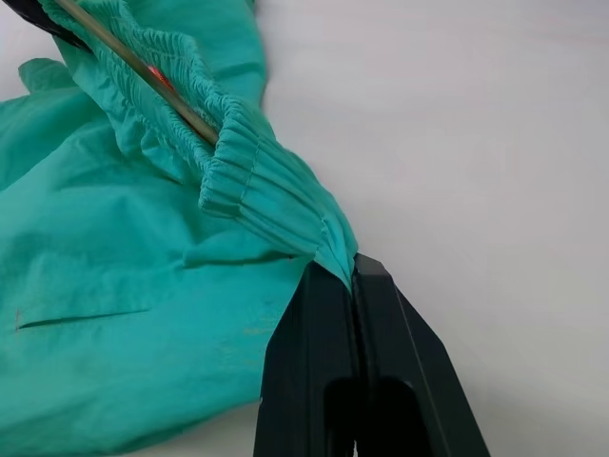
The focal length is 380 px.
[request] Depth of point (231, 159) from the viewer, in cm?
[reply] approx. 9.3 centimeters
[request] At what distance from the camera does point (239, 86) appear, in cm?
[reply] approx. 24.7 centimeters
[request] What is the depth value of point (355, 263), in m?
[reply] approx. 0.081 meters
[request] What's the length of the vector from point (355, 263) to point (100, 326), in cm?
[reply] approx. 12.2 centimeters
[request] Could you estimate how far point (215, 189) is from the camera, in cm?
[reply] approx. 9.4 centimeters
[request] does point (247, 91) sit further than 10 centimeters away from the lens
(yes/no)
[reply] yes
